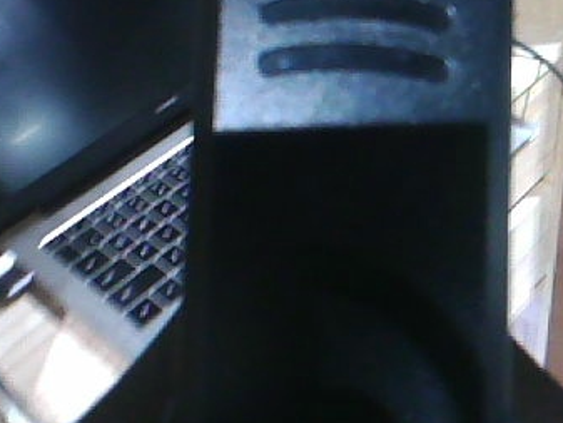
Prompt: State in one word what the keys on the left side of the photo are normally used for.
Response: Typing

Prompt: the depth at pixel (405, 336)? A rough figure will do. Spell it out.
Response: Eight centimetres.

Prompt: Quick one: the spot at (353, 9) nearer the lens than pixel (540, 296)?
Response: Yes.

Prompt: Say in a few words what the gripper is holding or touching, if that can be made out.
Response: Can't tell; a dark object with two curved slots blocks the view

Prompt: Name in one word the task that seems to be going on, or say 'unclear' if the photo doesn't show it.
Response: Unclear

Prompt: Does pixel (238, 295) lie beyond 10 centimetres of the camera?
Response: No.

